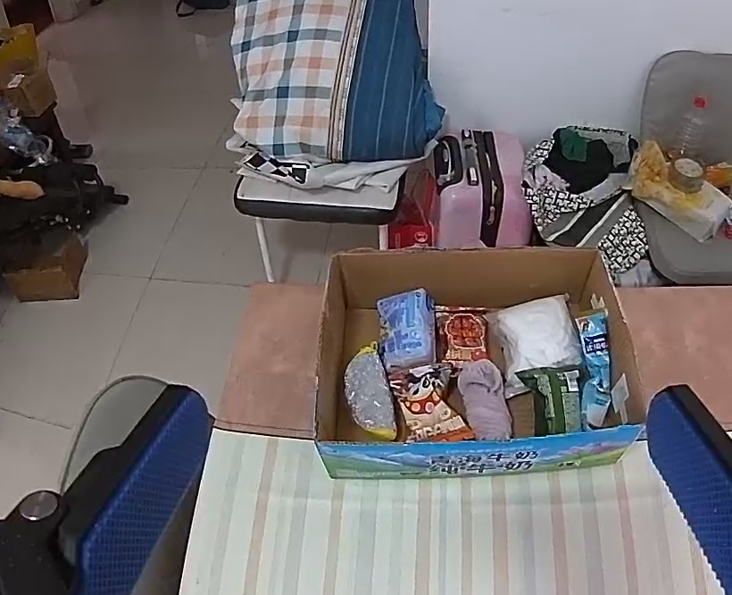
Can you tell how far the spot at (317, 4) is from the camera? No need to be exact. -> Close to 1.24 m.
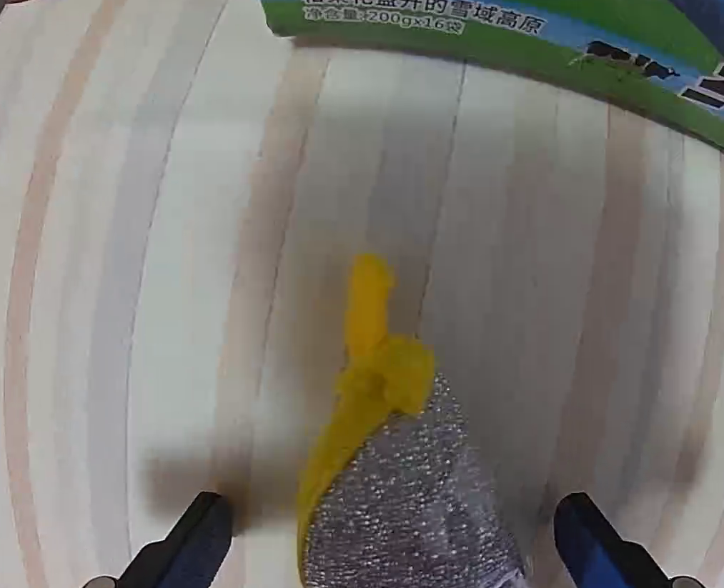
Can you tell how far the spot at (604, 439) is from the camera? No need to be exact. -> Close to 0.09 m.
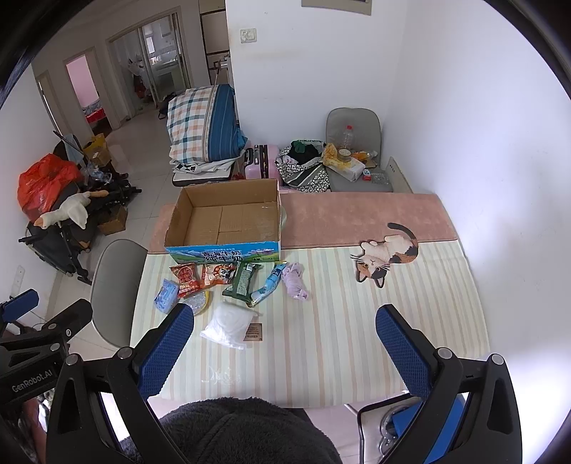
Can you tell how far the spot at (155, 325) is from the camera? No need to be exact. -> Close to 0.56 m.
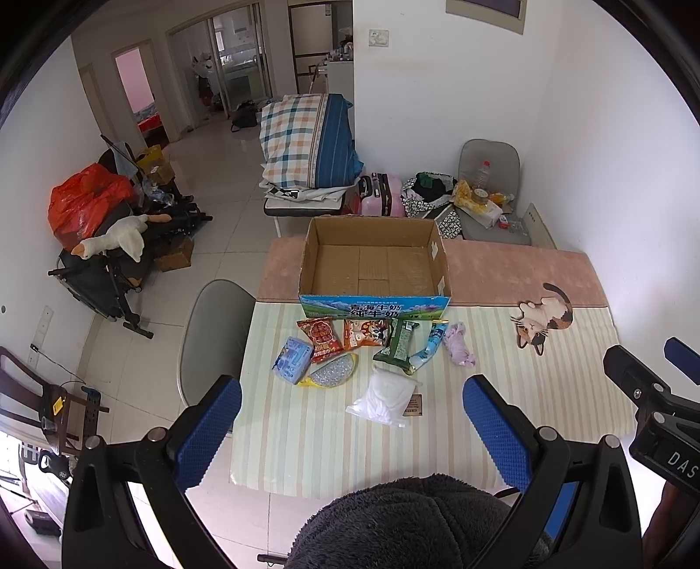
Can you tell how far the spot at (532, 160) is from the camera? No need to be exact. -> Close to 1.09 m.
